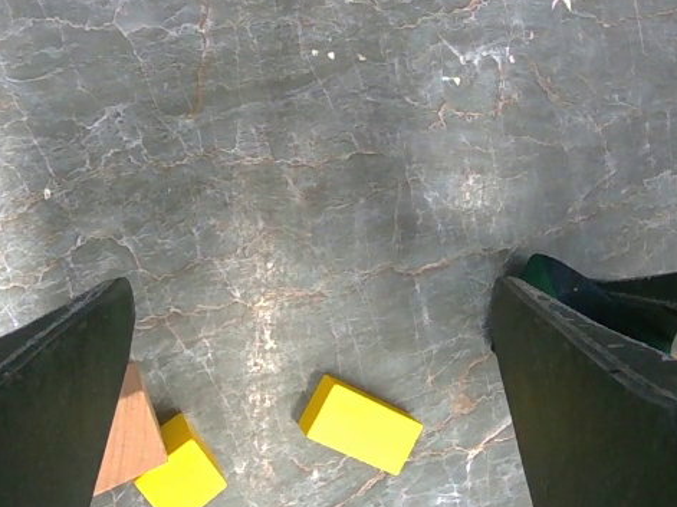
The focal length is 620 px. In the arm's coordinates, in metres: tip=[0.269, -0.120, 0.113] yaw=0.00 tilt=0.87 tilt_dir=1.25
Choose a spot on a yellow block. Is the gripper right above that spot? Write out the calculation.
Yellow block: at (365, 428)
Spot straight below the gripper: (219, 243)
Gap right in the picture ≈ 0.060 m
Gap up in the picture ≈ -0.082 m
Picture right, in the arm's axes = (cos(yaw), sin(yaw)) = (cos(0.00), sin(0.00)) = (1.000, 0.000)
Picture up, in the arm's axes = (-sin(yaw), cos(yaw)) = (0.000, 1.000)
Move = gap right * picture right + gap up * picture up = 0.060 * (1.000, 0.000) + (-0.082) * (0.000, 1.000) = (0.060, -0.082) m
New position = tip + move = (0.269, -0.120) + (0.060, -0.082) = (0.329, -0.202) m
Distance to move = sqrt(0.060^2 + (-0.082)^2) = 0.102 m
Lined up (within 0.02 m)? 0.102 >= 0.02, so no
